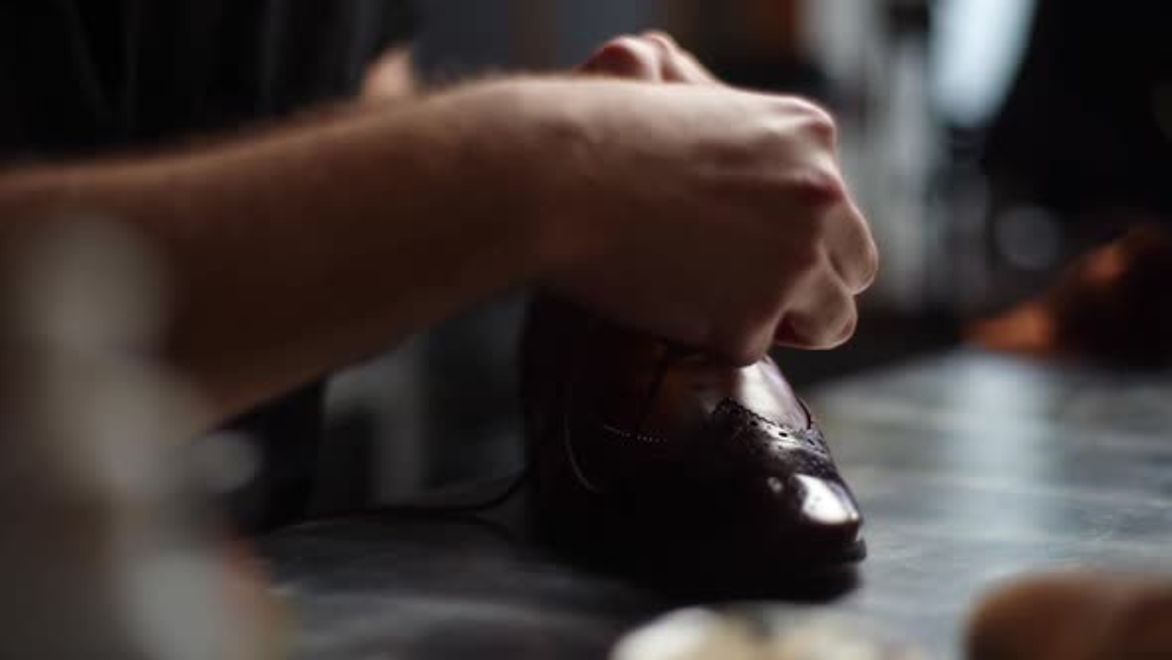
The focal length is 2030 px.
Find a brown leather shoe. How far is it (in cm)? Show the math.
Position in the image: (678, 458)
Opposite edges: (523, 374), (861, 557)
Apparent size = sqrt((861 - 523)^2 + (557 - 374)^2) = 384 px
Actual size: about 14.0 cm
Depth = focal length * actual size / apparent size = 2030 * 14.0 / 384 = 74.0 cm
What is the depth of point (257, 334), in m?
0.652
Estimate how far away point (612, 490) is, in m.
0.750
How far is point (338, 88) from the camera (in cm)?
104.2
